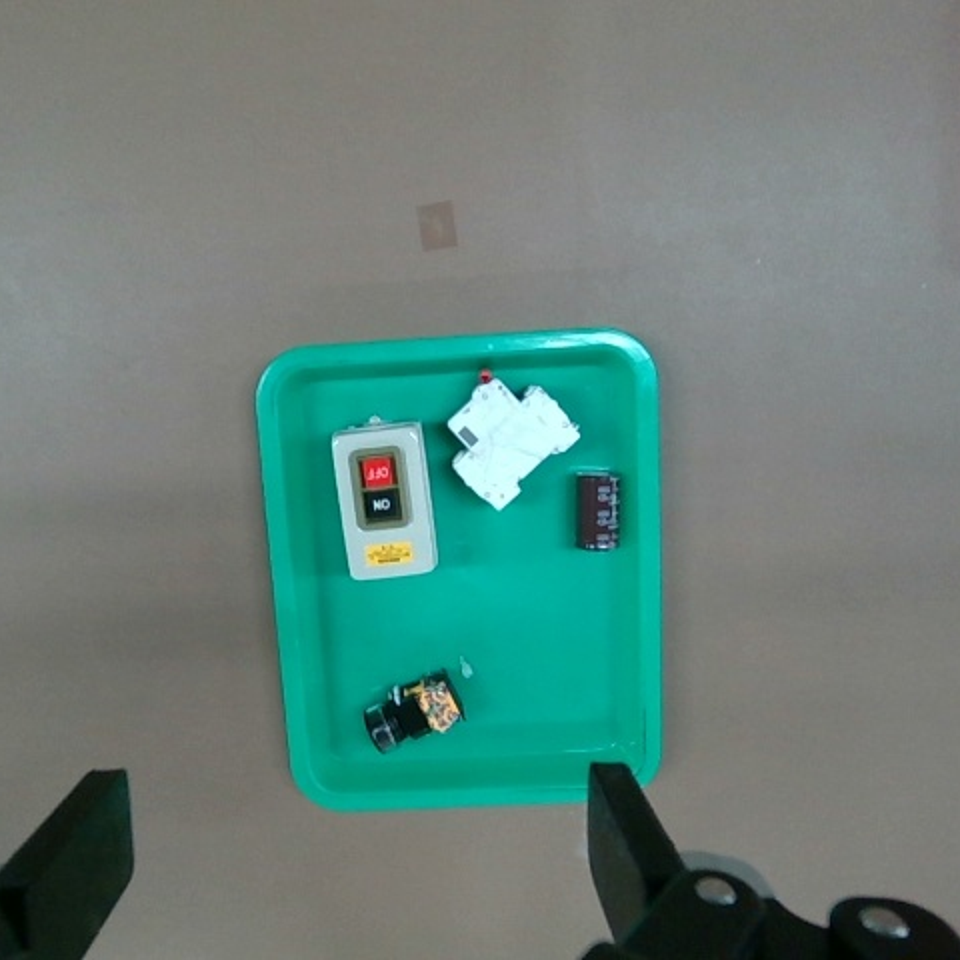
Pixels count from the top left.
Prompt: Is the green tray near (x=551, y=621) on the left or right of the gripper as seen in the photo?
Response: Right.

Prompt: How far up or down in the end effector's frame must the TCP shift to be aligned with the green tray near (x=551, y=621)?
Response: Down 6.7 centimeters.

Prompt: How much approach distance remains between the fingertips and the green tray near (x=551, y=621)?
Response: 39.0 centimeters.

